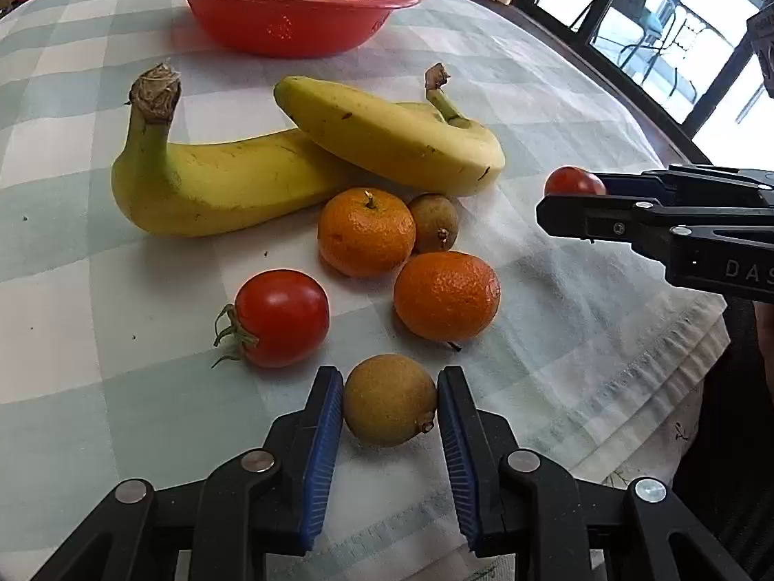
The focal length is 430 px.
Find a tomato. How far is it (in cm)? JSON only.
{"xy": [277, 314], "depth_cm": 12.5}
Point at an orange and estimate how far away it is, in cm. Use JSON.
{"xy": [365, 230], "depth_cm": 15.5}
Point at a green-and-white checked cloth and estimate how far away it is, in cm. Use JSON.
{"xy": [32, 342], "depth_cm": 11.3}
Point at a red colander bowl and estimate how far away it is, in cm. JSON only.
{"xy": [281, 19], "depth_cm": 21.7}
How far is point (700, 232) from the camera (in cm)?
11.0
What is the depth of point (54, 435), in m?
0.098
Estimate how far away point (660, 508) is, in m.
0.057
